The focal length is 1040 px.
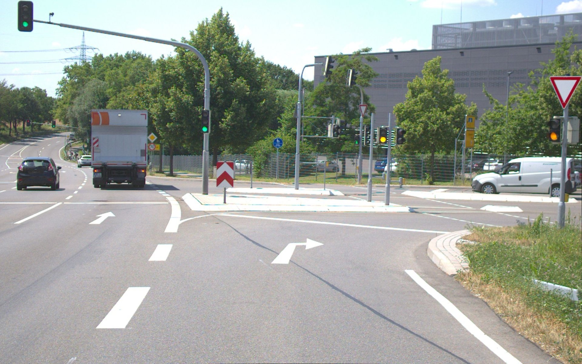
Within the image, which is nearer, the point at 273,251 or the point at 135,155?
the point at 273,251

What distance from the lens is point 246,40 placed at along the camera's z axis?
7258 centimetres

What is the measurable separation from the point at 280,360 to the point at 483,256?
6.29m

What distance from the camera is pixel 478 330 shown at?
9.40 metres

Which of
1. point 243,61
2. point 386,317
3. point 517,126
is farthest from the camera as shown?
point 243,61

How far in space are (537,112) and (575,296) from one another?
187 ft

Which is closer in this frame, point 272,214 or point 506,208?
point 272,214

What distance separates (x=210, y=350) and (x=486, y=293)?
14.7 ft

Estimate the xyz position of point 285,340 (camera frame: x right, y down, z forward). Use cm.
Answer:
(-3, 134, 865)

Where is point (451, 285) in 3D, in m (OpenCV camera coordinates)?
(1.97, 1.29, 12.59)

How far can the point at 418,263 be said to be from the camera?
1521 centimetres

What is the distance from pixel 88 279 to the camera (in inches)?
503

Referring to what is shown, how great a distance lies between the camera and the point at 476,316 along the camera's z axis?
33.4ft

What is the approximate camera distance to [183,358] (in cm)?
785

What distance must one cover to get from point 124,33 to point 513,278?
27.2m

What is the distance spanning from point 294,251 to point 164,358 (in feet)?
29.6

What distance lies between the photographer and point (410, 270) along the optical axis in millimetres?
14239

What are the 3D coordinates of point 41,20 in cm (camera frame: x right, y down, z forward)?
(-860, -545, 3609)

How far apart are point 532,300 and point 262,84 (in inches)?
2467

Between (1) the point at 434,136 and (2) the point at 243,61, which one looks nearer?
(1) the point at 434,136

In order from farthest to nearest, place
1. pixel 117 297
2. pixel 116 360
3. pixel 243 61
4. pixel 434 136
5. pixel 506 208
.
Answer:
pixel 243 61, pixel 434 136, pixel 506 208, pixel 117 297, pixel 116 360

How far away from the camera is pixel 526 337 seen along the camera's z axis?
9104 millimetres

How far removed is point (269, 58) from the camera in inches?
2814
